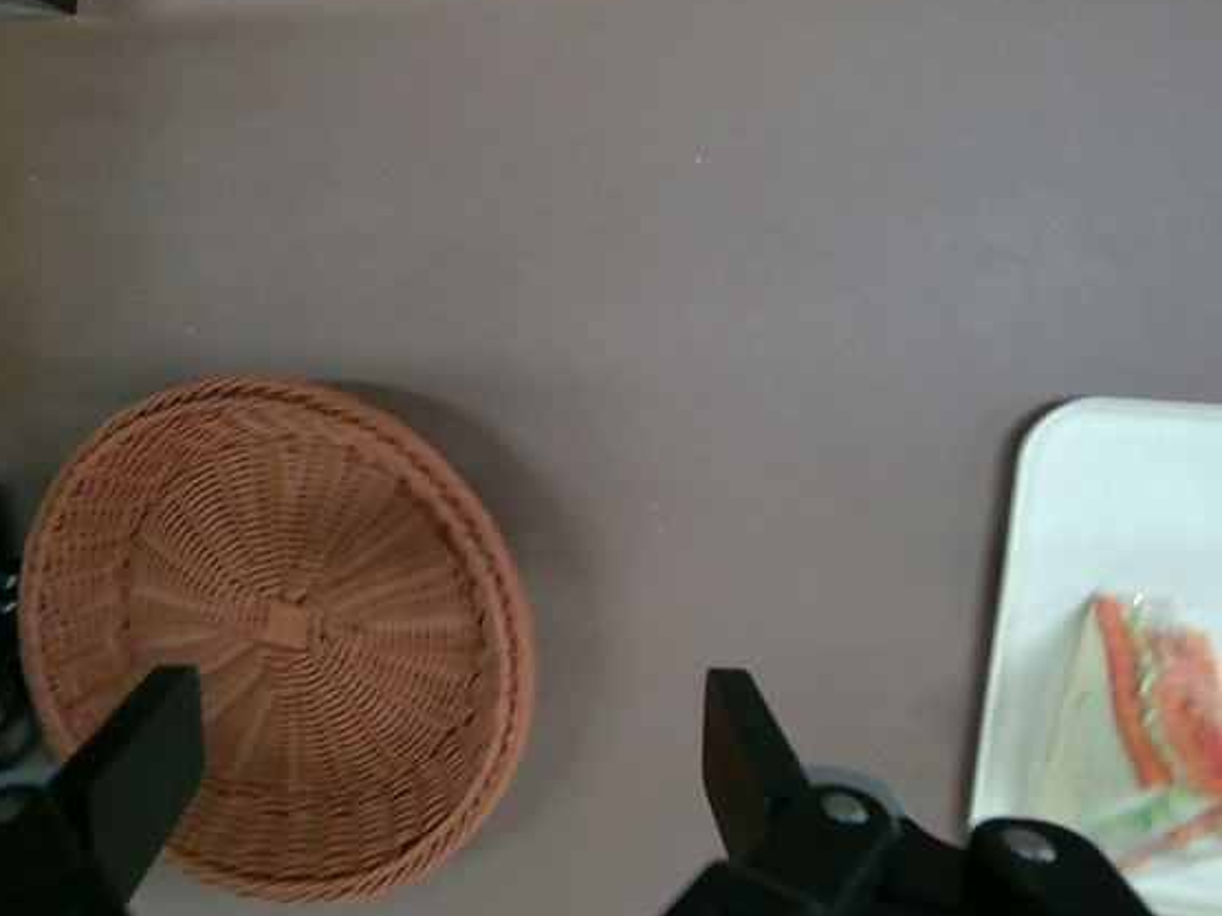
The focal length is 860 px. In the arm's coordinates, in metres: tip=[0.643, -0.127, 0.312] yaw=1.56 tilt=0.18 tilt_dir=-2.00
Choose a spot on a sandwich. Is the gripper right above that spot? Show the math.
Sandwich: pixel (1148, 712)
Going straight down, the gripper lands at: (592, 448)
Gap right in the picture ~ 0.250 m
Gap up in the picture ~ -0.105 m
Picture right, in the arm's axes = (cos(yaw), sin(yaw)) = (cos(1.56), sin(1.56)) = (0.011, 1.000)
Picture up, in the arm's axes = (-sin(yaw), cos(yaw)) = (-1.000, 0.011)
Move = gap right * picture right + gap up * picture up = 0.250 * (0.011, 1.000) + (-0.105) * (-1.000, 0.011) = (0.108, 0.249) m
Target = tip + move = (0.643, -0.127) + (0.108, 0.249) = (0.751, 0.122) m
Distance to move = sqrt(0.108**2 + 0.249**2) = 0.271 m
Lined up (within 0.02 m)? 0.271 >= 0.02, so no
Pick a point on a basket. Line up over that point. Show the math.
Basket: pixel (289, 622)
Going straight down, the gripper lands at: (592, 448)
Gap right in the picture ~ -0.170 m
Gap up in the picture ~ -0.099 m
Picture right, in the arm's axes = (cos(yaw), sin(yaw)) = (cos(1.56), sin(1.56)) = (0.011, 1.000)
Picture up, in the arm's axes = (-sin(yaw), cos(yaw)) = (-1.000, 0.011)
Move = gap right * picture right + gap up * picture up = -0.170 * (0.011, 1.000) + (-0.099) * (-1.000, 0.011) = (0.097, -0.171) m
Target = tip + move = (0.643, -0.127) + (0.097, -0.171) = (0.740, -0.298) m
Distance to move = sqrt(0.097**2 + (-0.171)**2) = 0.197 m
Lined up to begin with (within 0.02 m)? 0.197 >= 0.02, so no
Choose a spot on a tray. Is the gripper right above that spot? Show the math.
Tray: pixel (1090, 525)
Going straight down, the gripper lands at: (592, 448)
Gap right in the picture ~ 0.251 m
Gap up in the picture ~ -0.035 m
Picture right, in the arm's axes = (cos(yaw), sin(yaw)) = (cos(1.56), sin(1.56)) = (0.011, 1.000)
Picture up, in the arm's axes = (-sin(yaw), cos(yaw)) = (-1.000, 0.011)
Move = gap right * picture right + gap up * picture up = 0.251 * (0.011, 1.000) + (-0.035) * (-1.000, 0.011) = (0.038, 0.251) m
Target = tip + move = (0.643, -0.127) + (0.038, 0.251) = (0.681, 0.124) m
Distance to move = sqrt(0.038**2 + 0.251**2) = 0.254 m
Lined up (within 0.02 m)? 0.254 >= 0.02, so no
